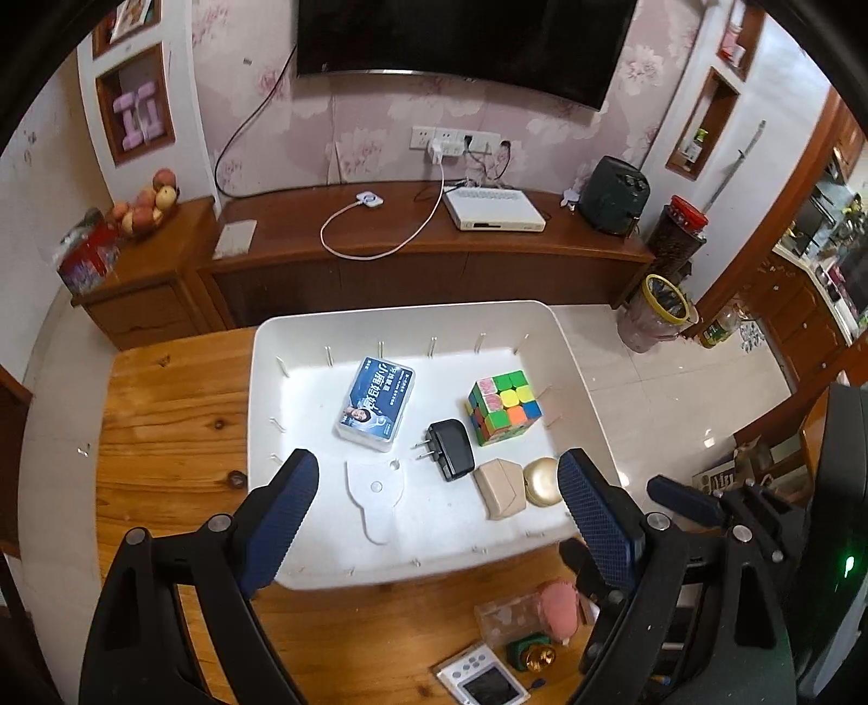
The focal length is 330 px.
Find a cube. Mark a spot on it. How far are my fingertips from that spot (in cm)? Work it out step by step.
Where the fingertips would meet: pixel (434, 449), depth ≈ 13.1 cm
Cube: pixel (502, 405), depth ≈ 30.9 cm
Ahead = object depth - fingertip depth = 30.9 - 13.1 = 17.8 cm
Right of the fingertips ≈ 6.4 cm
Down from the fingertips ≈ 0.5 cm
Straight-line distance = √(ahead² + right² + down²) = √(17.8² + 6.4² + 0.5²) = 18.9 cm
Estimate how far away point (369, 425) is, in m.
0.300
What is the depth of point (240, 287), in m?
0.918
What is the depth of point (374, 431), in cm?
29.8
